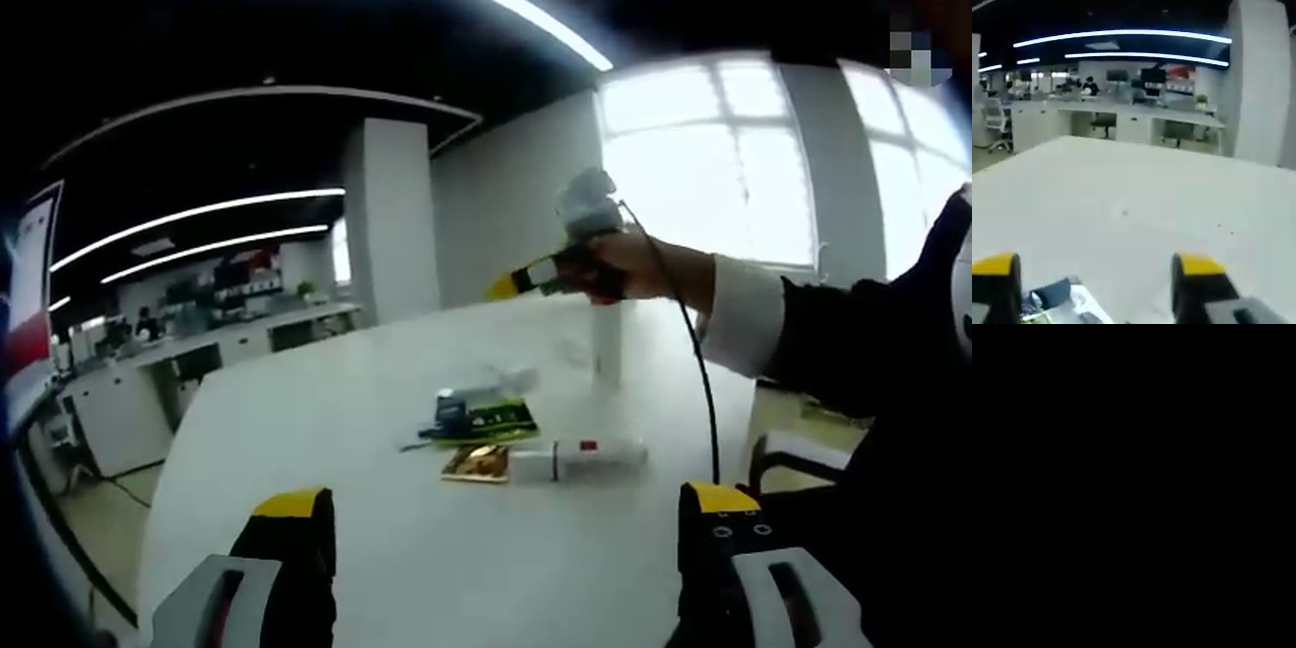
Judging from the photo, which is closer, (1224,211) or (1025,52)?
(1224,211)

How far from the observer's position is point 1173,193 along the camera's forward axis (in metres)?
0.528

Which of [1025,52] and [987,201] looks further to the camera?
[1025,52]

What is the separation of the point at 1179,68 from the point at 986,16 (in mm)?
4462

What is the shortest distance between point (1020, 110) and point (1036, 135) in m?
0.423

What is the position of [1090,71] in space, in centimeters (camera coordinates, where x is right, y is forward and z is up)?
(-98.2, 472.1, 221.4)

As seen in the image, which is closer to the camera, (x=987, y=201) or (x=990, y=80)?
(x=987, y=201)

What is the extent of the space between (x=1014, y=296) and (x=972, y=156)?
3473 millimetres

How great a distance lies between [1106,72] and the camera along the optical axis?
15.482 ft

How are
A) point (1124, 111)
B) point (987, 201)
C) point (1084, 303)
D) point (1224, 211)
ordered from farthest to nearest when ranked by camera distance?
point (1124, 111)
point (1224, 211)
point (987, 201)
point (1084, 303)

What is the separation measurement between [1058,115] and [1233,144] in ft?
7.440

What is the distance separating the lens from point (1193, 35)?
3915mm

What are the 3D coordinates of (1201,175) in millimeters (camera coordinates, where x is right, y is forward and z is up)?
(223, 669, -41)

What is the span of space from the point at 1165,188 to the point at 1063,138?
0.633m

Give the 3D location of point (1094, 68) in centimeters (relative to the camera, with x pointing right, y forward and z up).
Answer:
(-87.9, 470.2, 228.1)

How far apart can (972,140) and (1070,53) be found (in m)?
3.109

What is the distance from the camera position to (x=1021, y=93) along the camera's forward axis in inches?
163.46

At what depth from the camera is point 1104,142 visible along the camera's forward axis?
37.73 inches

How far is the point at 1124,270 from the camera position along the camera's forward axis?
0.279m

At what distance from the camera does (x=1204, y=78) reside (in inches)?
183.80

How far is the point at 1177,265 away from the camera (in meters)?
0.095

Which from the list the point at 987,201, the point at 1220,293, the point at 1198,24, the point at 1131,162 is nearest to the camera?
the point at 1220,293

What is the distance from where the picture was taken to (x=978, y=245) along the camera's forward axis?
261 mm
